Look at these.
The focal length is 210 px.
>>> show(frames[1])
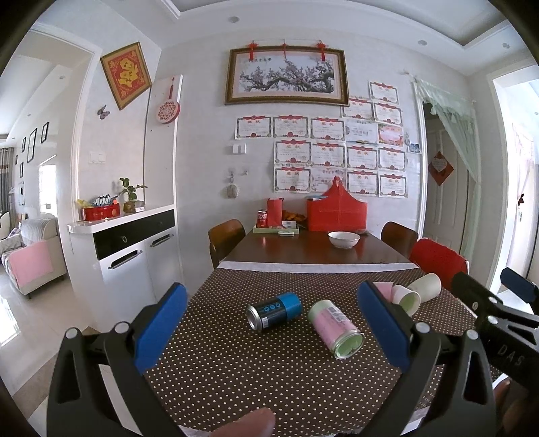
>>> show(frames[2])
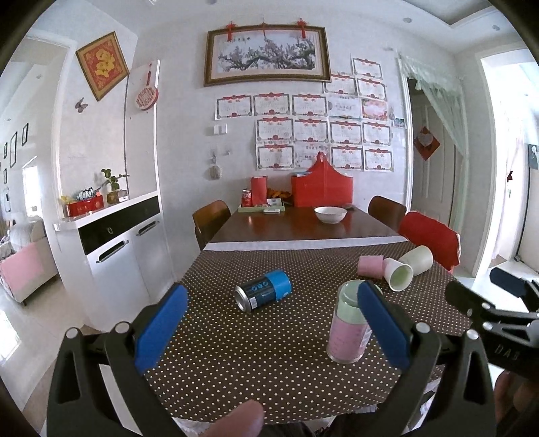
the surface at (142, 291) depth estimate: 1.26 metres
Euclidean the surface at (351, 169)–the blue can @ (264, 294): 1.39 metres
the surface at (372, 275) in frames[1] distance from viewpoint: 0.69 metres
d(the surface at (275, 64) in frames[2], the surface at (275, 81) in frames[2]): 0.16 metres
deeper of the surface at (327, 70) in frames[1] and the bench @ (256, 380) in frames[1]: the surface at (327, 70) in frames[1]
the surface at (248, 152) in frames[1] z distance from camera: 1.54 metres
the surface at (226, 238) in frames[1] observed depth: 1.17 metres
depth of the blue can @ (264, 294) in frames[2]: 0.42 metres
